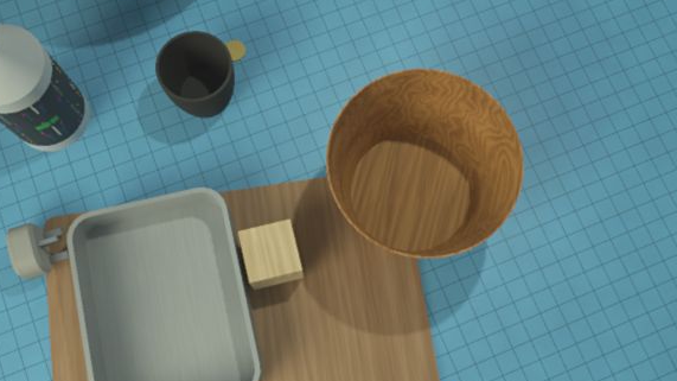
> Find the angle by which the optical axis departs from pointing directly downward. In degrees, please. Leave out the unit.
15
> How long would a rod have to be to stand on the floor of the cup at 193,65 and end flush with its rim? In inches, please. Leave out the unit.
2.3
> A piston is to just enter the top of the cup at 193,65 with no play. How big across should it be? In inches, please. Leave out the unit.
2.4
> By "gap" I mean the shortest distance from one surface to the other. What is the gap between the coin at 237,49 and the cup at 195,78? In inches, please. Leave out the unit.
0.6
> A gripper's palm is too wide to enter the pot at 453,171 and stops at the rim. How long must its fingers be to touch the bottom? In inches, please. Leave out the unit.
3.8
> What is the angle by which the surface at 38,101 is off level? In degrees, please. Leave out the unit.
90
